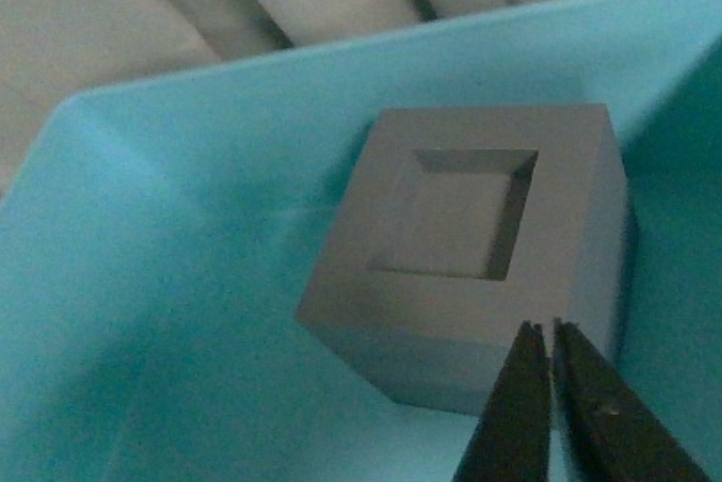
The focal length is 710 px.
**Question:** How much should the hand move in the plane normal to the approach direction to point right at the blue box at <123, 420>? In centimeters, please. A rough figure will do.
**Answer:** left: 17 / down: 20

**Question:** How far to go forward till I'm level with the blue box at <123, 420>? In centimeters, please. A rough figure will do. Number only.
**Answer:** 16

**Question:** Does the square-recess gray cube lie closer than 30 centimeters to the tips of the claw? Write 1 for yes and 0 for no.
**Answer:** 1

